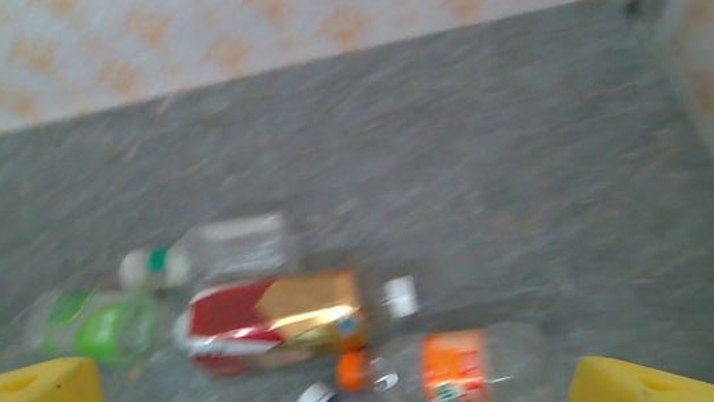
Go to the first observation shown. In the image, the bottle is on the right.
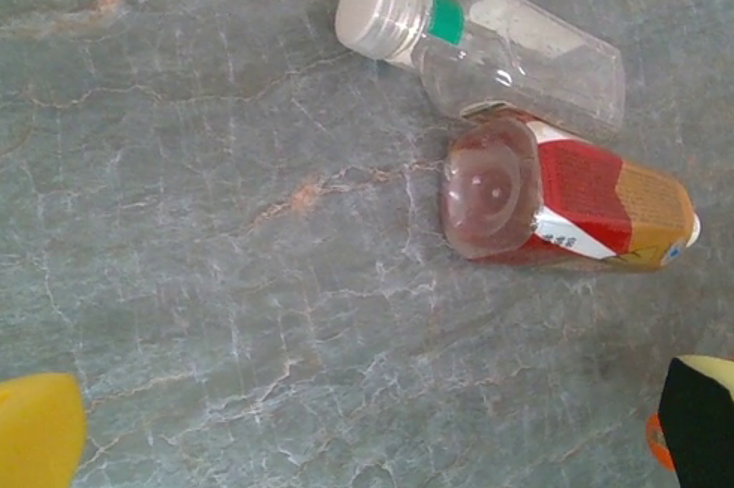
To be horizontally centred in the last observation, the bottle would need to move left.
